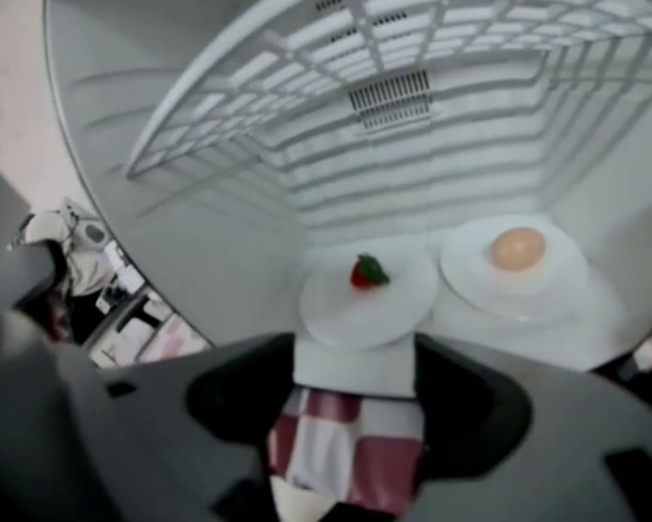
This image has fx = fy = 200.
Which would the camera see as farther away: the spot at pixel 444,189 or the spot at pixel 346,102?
the spot at pixel 444,189
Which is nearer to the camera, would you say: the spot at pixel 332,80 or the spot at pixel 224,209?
the spot at pixel 332,80
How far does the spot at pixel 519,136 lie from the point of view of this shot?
~13.1 centimeters
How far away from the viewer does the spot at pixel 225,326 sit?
~18.3 centimeters
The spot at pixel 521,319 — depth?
~11.4 centimeters
